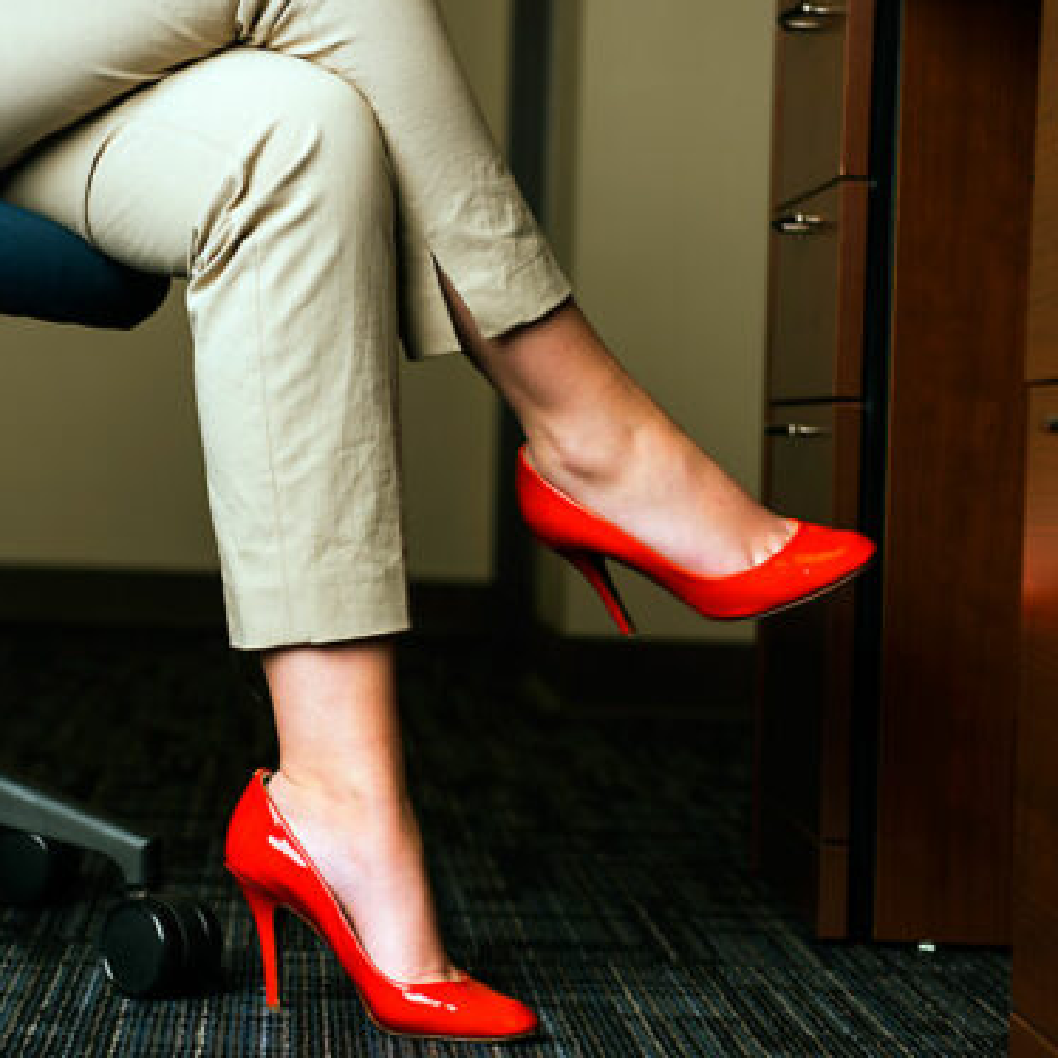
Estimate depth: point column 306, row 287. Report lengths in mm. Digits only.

1516

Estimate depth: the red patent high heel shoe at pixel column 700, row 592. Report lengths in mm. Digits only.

1666

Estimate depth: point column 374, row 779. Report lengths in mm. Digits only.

1540

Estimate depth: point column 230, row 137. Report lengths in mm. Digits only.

1543

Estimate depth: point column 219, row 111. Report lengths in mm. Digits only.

1559

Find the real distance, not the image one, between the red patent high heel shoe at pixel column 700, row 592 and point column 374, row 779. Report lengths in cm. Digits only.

27.5

